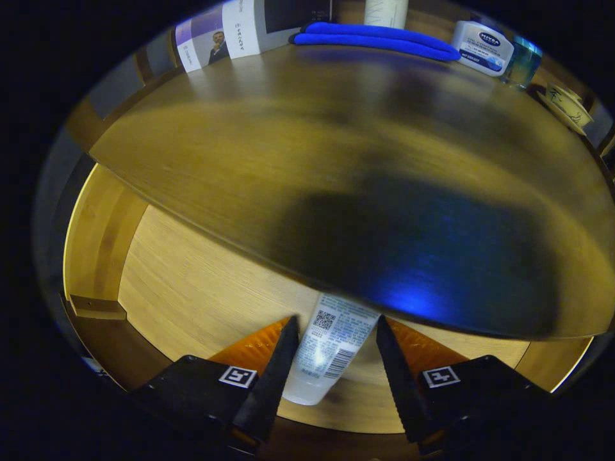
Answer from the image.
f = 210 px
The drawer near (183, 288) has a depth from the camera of 0.162 metres.
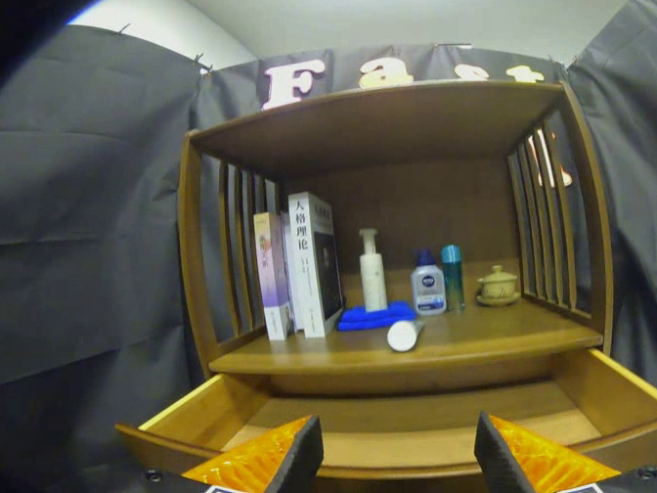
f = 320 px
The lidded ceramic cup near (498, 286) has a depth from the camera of 0.522 metres.
